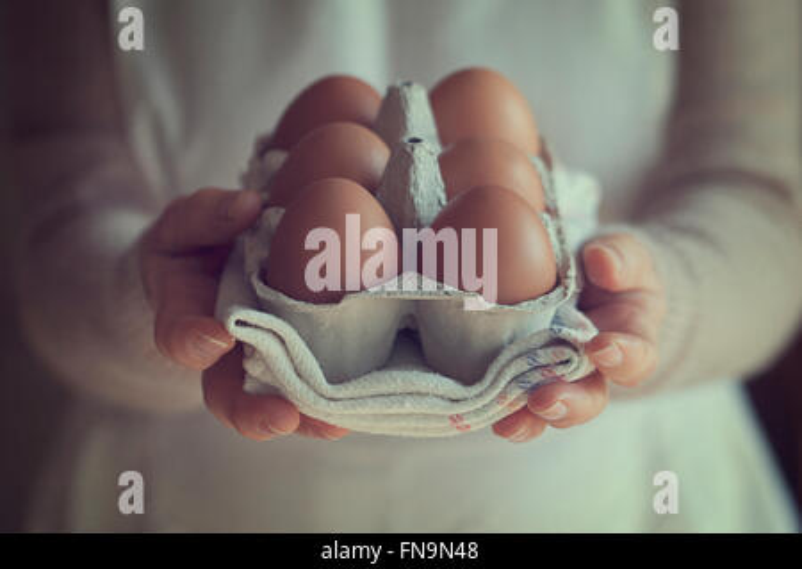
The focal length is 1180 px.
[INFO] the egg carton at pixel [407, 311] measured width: 117mm.
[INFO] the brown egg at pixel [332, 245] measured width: 46mm.
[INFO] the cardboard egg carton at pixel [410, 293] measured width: 107mm.
